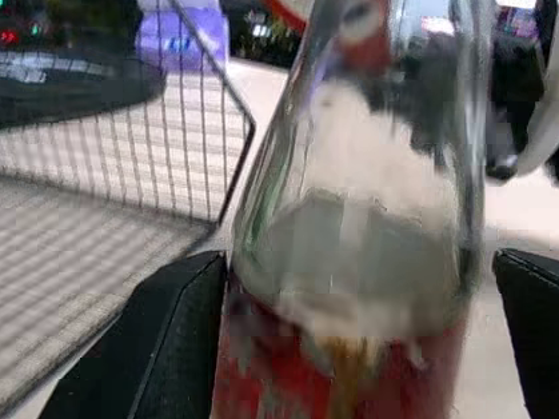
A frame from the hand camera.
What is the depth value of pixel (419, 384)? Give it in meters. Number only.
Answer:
0.089
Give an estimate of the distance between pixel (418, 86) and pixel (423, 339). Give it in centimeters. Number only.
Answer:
4.3
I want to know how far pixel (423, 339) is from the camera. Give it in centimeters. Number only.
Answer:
8.8
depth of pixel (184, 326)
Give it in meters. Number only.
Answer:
0.079
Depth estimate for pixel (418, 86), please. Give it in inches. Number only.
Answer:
3.4
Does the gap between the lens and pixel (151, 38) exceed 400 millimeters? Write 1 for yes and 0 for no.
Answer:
1
